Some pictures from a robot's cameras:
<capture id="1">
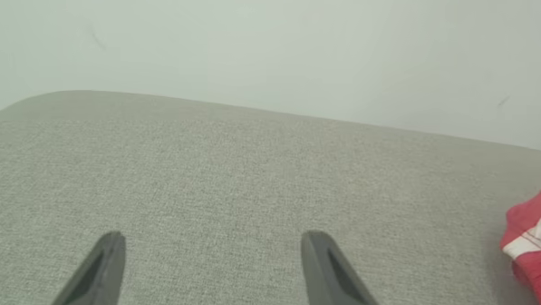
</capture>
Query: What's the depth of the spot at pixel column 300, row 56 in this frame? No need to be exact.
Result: 64 cm
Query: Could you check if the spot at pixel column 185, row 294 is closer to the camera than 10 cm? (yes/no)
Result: No
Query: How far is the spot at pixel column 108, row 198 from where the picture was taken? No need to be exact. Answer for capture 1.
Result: 28 cm
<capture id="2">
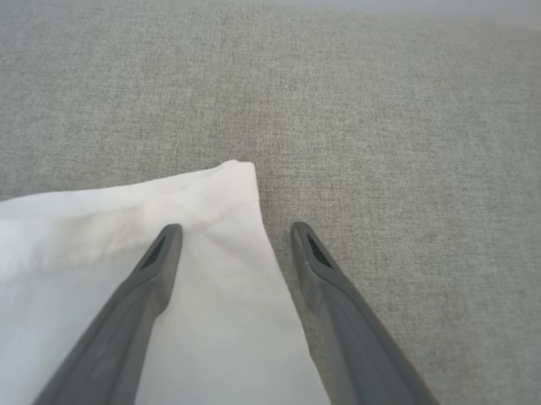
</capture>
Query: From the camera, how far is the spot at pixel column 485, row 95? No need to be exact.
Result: 14 cm
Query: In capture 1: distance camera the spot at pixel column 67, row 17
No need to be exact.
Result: 63 cm
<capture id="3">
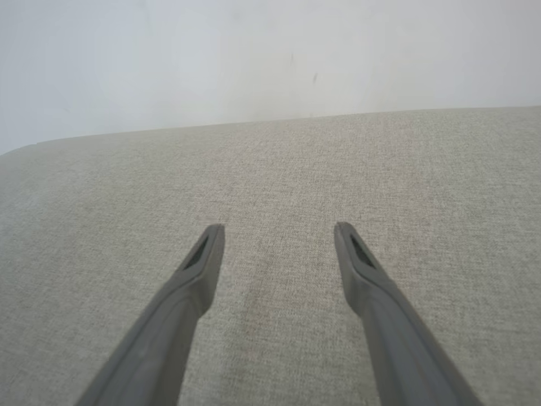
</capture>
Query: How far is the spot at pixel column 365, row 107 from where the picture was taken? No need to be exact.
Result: 45 cm
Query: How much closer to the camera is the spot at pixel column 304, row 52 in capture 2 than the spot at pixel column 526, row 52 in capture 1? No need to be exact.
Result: 49 cm
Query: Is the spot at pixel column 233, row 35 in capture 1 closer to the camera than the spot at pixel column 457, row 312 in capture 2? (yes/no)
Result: No
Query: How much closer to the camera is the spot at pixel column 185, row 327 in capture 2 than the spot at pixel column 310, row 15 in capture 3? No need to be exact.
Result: 31 cm
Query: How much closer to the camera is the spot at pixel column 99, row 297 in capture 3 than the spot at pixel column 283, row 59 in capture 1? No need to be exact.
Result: 48 cm
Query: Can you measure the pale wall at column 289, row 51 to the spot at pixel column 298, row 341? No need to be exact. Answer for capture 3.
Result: 44 cm
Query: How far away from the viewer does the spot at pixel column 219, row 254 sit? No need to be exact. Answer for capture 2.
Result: 10 cm
